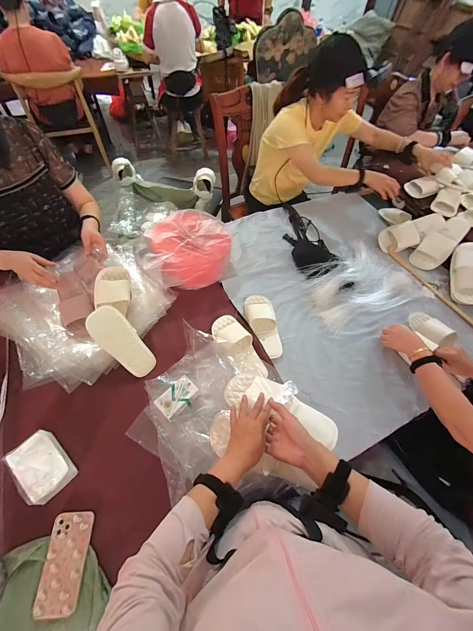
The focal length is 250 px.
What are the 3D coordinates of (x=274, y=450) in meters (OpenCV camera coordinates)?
(0.072, 0.259, 0.486)

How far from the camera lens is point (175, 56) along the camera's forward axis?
163.6 cm

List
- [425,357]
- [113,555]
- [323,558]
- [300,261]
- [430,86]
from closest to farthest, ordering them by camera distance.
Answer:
[323,558]
[113,555]
[425,357]
[300,261]
[430,86]

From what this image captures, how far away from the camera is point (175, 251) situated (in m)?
0.833

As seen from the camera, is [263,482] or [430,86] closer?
[263,482]

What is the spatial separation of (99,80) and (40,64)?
15.75 inches

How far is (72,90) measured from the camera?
161.3 centimetres

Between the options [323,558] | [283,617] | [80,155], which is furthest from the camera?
[80,155]

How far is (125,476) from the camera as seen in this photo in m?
0.611

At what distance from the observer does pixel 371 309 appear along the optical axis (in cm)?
87.9

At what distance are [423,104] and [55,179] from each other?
1607 millimetres

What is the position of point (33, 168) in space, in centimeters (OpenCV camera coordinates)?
(-63.7, -46.2, 79.5)

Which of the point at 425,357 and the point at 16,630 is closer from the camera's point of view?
the point at 16,630

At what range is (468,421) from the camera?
585 millimetres

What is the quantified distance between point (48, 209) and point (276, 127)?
0.904 metres

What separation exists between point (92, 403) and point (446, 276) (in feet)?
4.158

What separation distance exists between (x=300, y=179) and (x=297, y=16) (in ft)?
3.060

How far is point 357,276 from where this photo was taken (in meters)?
0.897

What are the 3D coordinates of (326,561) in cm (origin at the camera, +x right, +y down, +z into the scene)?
(8.9, 24.4, 25.2)

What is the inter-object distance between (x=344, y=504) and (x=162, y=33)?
2414mm

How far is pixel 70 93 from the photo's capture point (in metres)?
1.614

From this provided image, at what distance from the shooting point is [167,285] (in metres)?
0.830

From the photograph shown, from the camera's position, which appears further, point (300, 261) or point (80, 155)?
point (80, 155)
